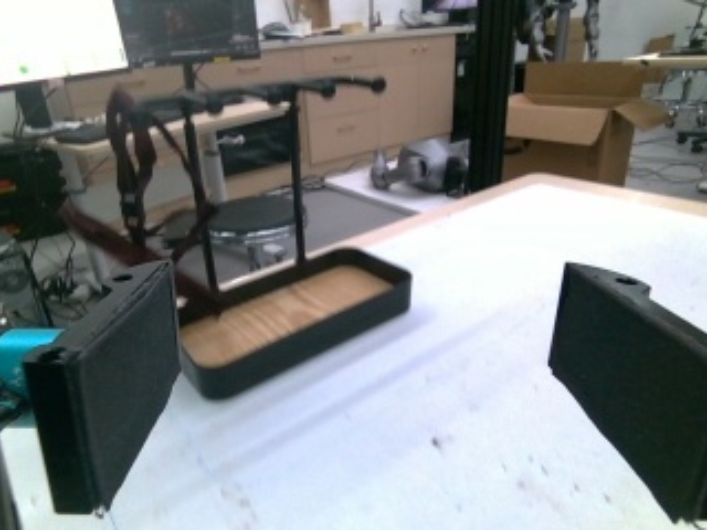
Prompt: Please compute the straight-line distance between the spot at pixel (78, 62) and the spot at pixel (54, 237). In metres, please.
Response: 1.303 metres

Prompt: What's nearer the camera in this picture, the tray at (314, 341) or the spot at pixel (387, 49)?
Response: the tray at (314, 341)

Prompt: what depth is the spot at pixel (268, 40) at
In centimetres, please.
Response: 275.9 centimetres

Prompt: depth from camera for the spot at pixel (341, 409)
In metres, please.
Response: 0.317 metres

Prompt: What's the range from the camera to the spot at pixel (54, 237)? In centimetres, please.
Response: 243.3 centimetres

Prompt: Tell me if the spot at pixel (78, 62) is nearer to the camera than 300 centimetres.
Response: yes

